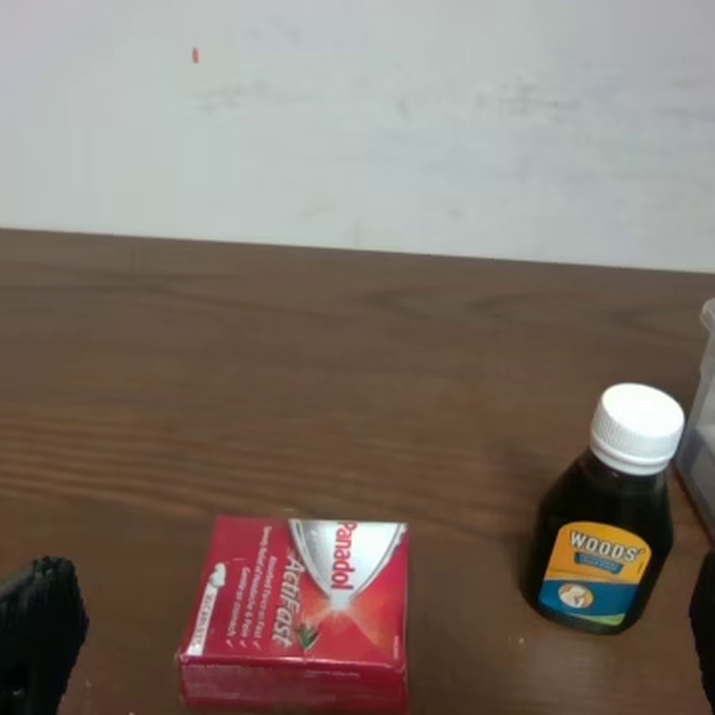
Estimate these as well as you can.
- What's the planar correction from the current tool axis to the red box at (x=294, y=644) (cm)? Digits only. Positive means right and down.
= [-2.8, 12.7]
- Please say if the bottle at (x=602, y=523) is on the left or right of the tool.
= right
- Give me the side offset to the white cap at (x=638, y=420), measured from the fingertips. Report lengths in cm. Digits only. Positive means right.
= 9.5
